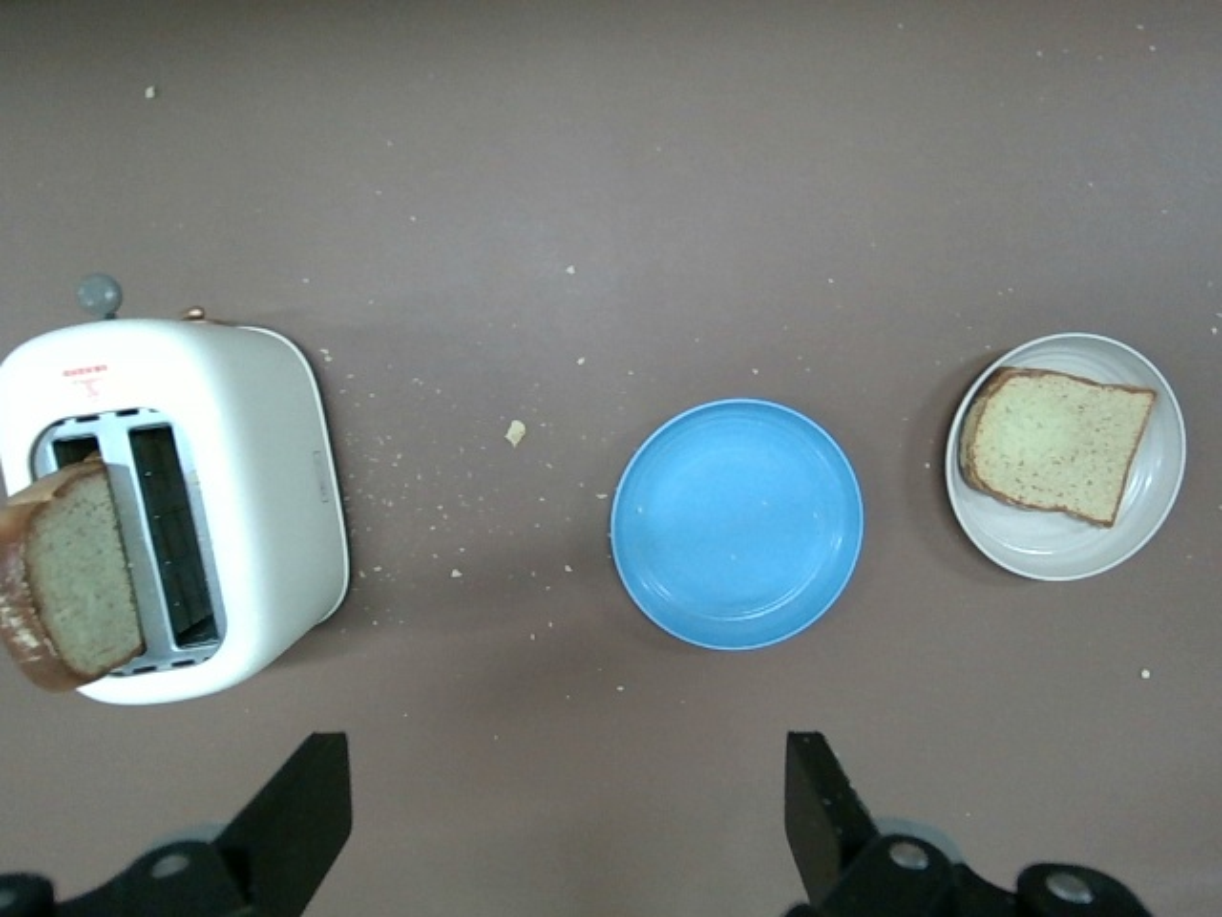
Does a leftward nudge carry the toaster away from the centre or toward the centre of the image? away from the centre
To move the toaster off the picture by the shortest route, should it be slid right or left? left
